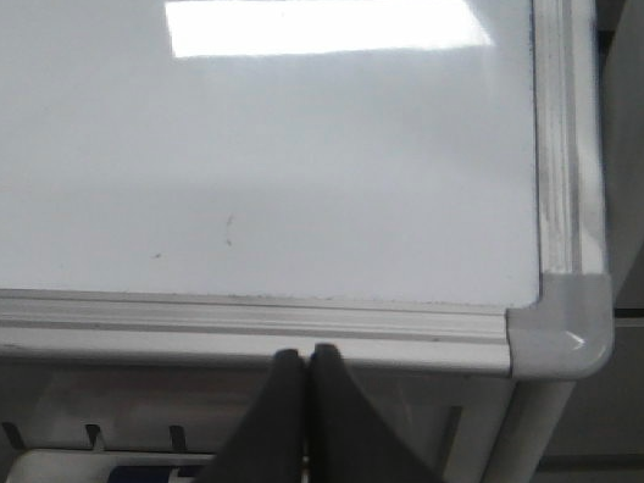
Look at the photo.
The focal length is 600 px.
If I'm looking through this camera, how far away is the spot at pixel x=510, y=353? The depth is 176 mm.
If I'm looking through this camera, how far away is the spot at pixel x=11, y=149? The depth is 195 mm.
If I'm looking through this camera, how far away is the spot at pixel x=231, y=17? The depth is 200 mm.
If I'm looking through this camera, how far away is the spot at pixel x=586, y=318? The depth is 177 mm.
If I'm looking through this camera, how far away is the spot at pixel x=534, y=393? The depth is 202 mm.
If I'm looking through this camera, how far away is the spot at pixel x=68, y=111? The depth is 197 mm.
